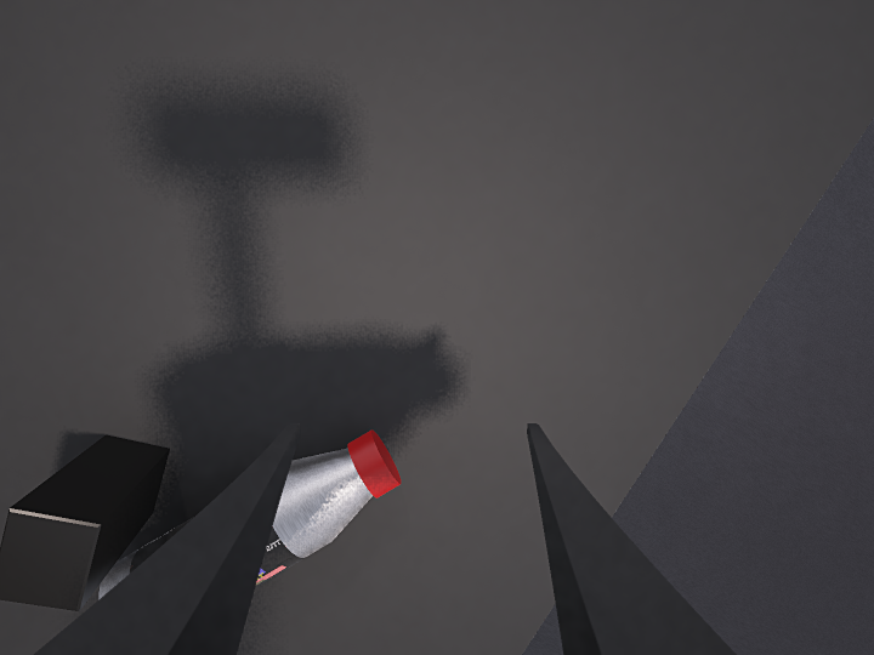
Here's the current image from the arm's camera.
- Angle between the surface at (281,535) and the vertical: 85 deg
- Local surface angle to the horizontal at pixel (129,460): 90 deg
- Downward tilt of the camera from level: 77 deg
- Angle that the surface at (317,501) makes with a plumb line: 66 deg
